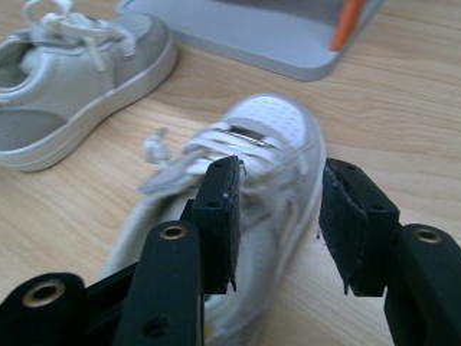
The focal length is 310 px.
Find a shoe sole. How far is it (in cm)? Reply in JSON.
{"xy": [36, 156], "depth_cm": 20.4}
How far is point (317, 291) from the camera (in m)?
0.16
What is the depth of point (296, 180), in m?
0.16
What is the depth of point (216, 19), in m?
0.29
